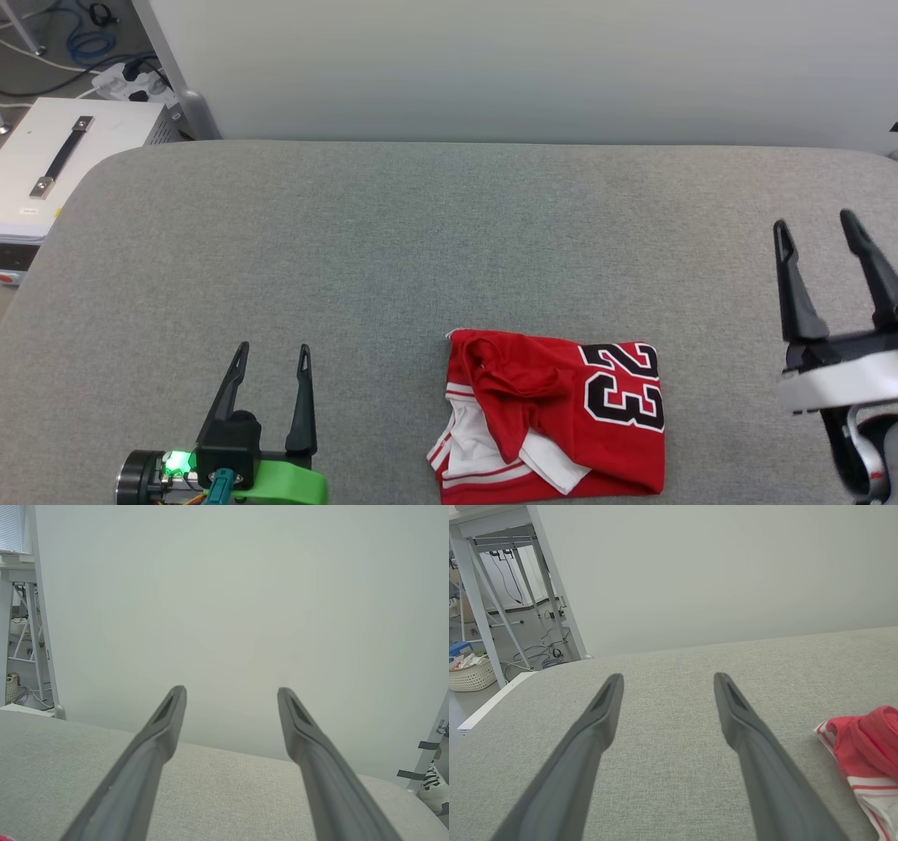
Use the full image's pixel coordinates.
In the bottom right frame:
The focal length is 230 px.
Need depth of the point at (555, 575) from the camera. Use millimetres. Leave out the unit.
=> 645
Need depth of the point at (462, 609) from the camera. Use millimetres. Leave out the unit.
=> 1924
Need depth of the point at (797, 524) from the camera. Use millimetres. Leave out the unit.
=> 539
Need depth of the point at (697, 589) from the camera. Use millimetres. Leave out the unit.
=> 647
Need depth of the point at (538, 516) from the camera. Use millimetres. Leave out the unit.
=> 566
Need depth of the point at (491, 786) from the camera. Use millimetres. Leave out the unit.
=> 247
